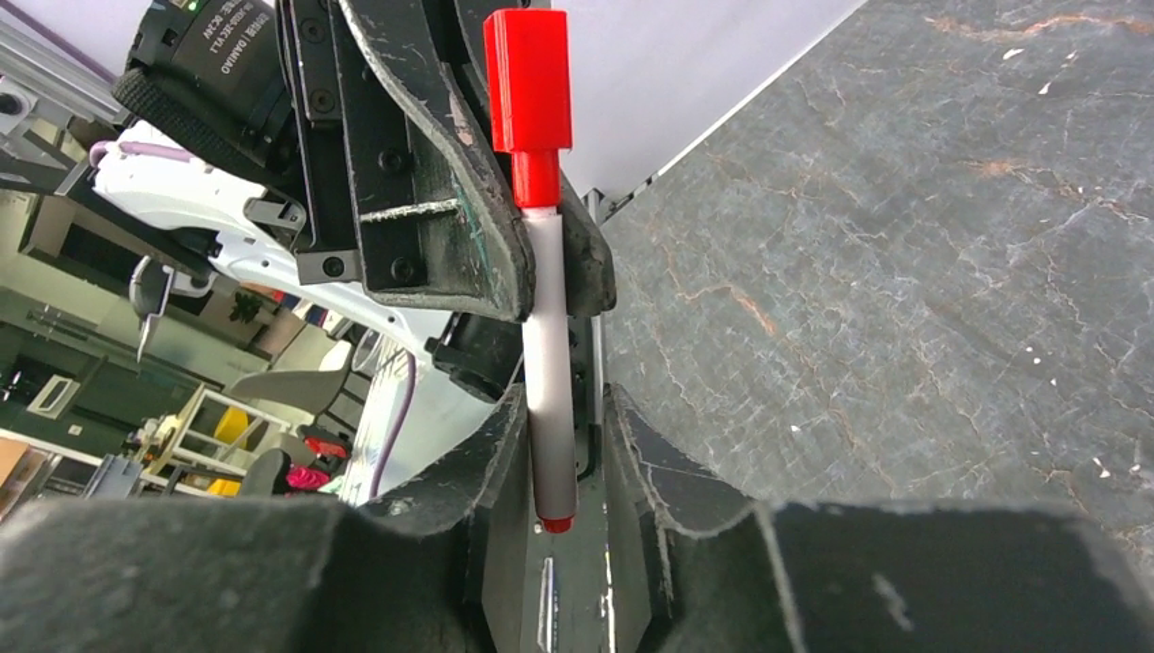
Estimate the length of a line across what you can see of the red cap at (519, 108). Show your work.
Physical size ≈ 1.5 cm
Edge pixels: (492, 110), (569, 106)
Size in pixels = √((569 - 492)² + (110 - 106)²) = 77 px
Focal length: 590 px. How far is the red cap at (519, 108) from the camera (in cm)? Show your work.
Depth = focal length · physical size / size in pixels = 590 · 1.5 / 77 = 11.5 cm
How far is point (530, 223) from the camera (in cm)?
11.3
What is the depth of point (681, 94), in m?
0.679
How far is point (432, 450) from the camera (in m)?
0.759
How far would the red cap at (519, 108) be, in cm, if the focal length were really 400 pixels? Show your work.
Depth = focal length · physical size / size in pixels = 400 · 1.5 / 77 = 7.8 cm
